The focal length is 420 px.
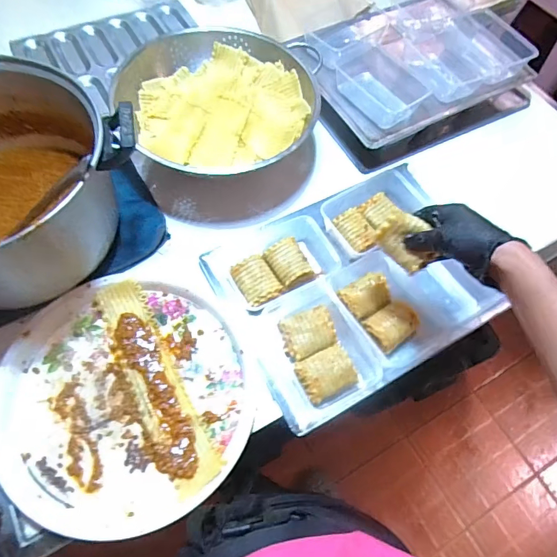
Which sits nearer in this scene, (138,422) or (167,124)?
(138,422)

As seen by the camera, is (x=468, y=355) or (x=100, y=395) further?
(x=468, y=355)

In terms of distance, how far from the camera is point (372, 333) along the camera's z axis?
25.09 inches

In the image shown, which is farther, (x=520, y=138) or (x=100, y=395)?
(x=520, y=138)

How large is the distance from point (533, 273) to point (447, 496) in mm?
1196

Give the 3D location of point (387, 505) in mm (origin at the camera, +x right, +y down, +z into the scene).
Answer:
(328, 686, 1270)

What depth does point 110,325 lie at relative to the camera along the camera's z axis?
0.642 m

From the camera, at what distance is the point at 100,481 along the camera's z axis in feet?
1.808

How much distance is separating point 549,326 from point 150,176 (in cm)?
66.8

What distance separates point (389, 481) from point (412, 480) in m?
0.077

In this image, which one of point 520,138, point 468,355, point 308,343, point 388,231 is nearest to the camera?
point 388,231

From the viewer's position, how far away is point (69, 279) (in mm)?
625

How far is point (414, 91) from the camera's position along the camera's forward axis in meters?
0.850

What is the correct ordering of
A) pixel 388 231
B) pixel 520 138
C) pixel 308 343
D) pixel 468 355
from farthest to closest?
pixel 468 355 → pixel 520 138 → pixel 308 343 → pixel 388 231

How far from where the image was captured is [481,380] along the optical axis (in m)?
1.498

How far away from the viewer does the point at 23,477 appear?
21.35 inches

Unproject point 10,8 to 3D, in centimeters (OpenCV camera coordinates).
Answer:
(-66.5, -66.9, 104.5)

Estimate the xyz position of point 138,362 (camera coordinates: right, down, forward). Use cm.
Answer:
(-20.4, 12.2, 61.3)

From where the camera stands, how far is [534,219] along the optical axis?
1.266 metres

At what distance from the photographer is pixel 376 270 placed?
69.8 cm

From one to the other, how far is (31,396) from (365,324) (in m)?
0.487

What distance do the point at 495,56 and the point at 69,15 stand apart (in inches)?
40.05

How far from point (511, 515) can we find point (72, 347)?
1419 mm
